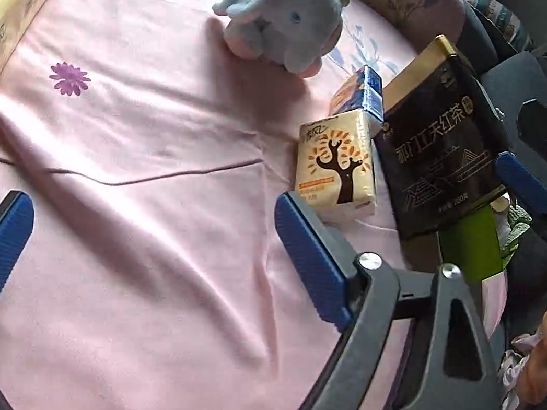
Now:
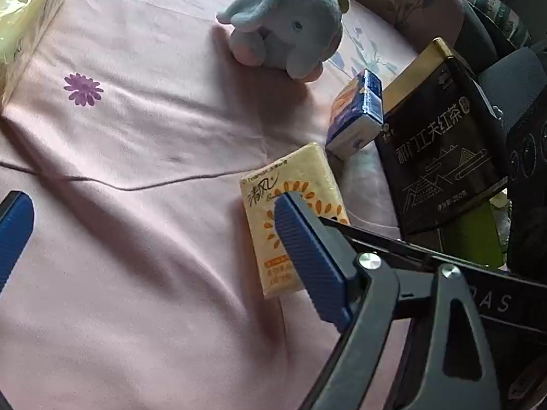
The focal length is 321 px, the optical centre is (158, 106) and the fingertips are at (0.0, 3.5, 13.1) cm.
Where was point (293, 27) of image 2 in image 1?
[291, 19]
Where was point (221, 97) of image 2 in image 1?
[214, 90]
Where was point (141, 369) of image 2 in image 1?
[127, 372]
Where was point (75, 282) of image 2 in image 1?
[55, 280]
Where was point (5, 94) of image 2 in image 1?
out of view
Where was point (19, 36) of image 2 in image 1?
[0, 20]
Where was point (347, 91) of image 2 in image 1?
[346, 88]
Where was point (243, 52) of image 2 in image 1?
[239, 44]
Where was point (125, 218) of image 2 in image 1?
[108, 214]
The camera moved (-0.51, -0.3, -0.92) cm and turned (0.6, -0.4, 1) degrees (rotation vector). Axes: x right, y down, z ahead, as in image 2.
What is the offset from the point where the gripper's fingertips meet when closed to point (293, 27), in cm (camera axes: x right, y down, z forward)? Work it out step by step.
Match in image 1: (291, 19)
Lens distortion: too large to triangulate
Depth by eye ≈ 22.1 cm
Right of the camera ≈ 10.2 cm
Down from the camera ≈ -5.9 cm
Offset = (right, down, depth) − fingertips = (10.2, -5.9, 22.1) − (0.0, 3.5, 13.1) = (10.2, -9.4, 9.0) cm
If I closed now, would that point be between the fingertips? no
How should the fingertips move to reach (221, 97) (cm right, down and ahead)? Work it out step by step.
Match in image 1: (214, 90)
Lens distortion: small
Without the rotation = (214, 90) rotated by (-0.6, 0.4, -1) degrees = (216, 92)
Shift in x = 216 − 221 = -5 px, too small to triangulate
Depth by eye ≈ 23.4 cm
Right of the camera = (x − centre x) × depth / focal length = (221 − 158) × 23.4 / 321 = 4.6 cm
Down from the camera = (y − centre y) × depth / focal length = (97 − 106) × 23.4 / 321 = -0.7 cm
Offset = (right, down, depth) − fingertips = (4.6, -0.7, 23.4) − (0.0, 3.5, 13.1) = (4.6, -4.2, 10.3) cm
If I closed now, would that point be between the fingertips? no
